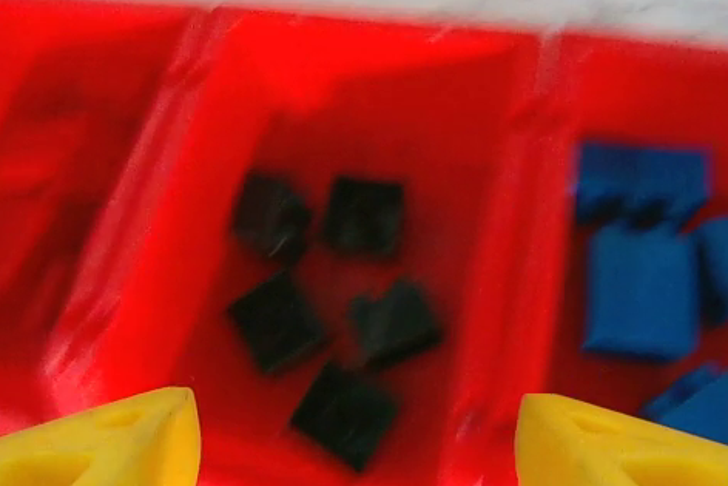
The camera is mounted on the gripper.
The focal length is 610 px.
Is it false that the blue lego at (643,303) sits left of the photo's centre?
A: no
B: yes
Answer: B
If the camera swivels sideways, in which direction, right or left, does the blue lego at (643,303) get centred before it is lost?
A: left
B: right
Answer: B
